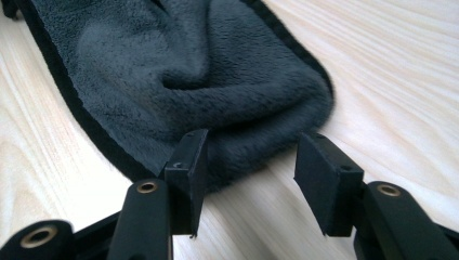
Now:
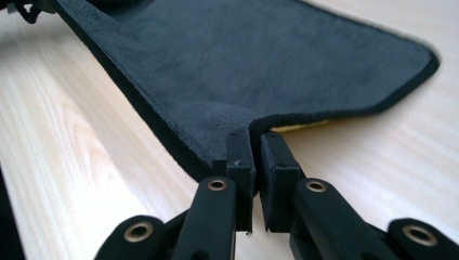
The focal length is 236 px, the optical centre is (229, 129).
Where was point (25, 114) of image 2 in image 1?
out of view
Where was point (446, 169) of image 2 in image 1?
out of view
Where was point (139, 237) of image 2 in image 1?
on the gripper
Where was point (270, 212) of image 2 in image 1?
on the gripper
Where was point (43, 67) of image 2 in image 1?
out of view
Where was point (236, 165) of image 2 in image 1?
on the gripper
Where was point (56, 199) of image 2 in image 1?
out of view
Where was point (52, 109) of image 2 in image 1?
out of view
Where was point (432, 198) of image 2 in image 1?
out of view
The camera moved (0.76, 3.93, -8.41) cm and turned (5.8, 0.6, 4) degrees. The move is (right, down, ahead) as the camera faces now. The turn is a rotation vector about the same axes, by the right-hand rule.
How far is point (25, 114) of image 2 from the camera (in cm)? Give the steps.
Same point in image 1: out of view, so can't triangulate
Estimated depth ~ 25.0 cm
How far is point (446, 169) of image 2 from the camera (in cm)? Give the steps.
Same point in image 1: out of view, so can't triangulate
Estimated depth ~ 16.0 cm
